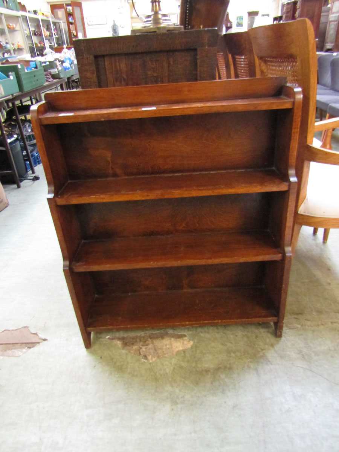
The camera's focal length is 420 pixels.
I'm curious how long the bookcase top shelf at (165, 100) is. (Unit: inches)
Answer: It's 33.8 in long.
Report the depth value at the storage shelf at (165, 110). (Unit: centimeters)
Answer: The storage shelf at (165, 110) sits about 139.2 cm away.
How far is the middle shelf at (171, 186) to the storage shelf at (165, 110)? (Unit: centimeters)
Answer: I get 28.3 cm.
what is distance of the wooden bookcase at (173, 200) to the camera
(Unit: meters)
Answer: Roughly 1.752 m from the viewpoint.
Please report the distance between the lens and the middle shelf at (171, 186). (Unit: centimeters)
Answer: The camera is 155.0 cm from the middle shelf at (171, 186).
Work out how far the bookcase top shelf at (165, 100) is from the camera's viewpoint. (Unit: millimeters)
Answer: Close to 1462 mm.
